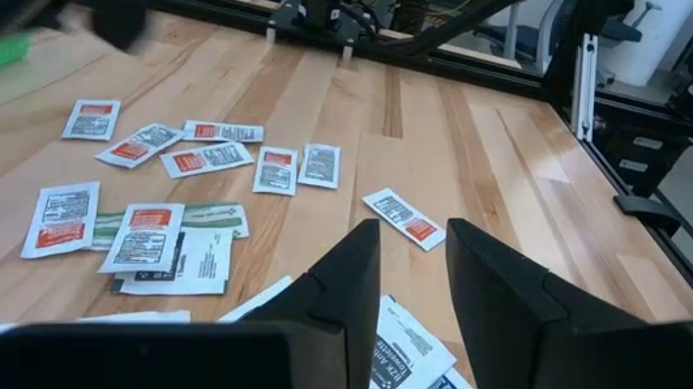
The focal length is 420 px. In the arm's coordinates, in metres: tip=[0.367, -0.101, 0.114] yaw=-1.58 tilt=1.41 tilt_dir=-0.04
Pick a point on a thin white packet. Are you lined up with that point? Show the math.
Thin white packet: at (59, 234)
Going straight down, the gripper lands: below the image
Error right in the image ≈ -0.169 m
Error up in the image ≈ 0.098 m
Image right, in the arm's axes = (cos(yaw), sin(yaw)) = (cos(-1.58), sin(-1.58)) = (-0.009, -1.000)
Image up, in the arm's axes = (-sin(yaw), cos(yaw)) = (1.000, -0.009)
Move = error right × image right + error up × image up = -0.169 × (-0.009, -1.000) + 0.098 × (1.000, -0.009) = (0.100, 0.168) m
Target = tip + move = (0.367, -0.101) + (0.100, 0.168) = (0.467, 0.067) m
Distance to move = √(0.100² + 0.168²) = 0.196 m
Lined up (within 0.02 m)? 0.196 ≥ 0.02, so no
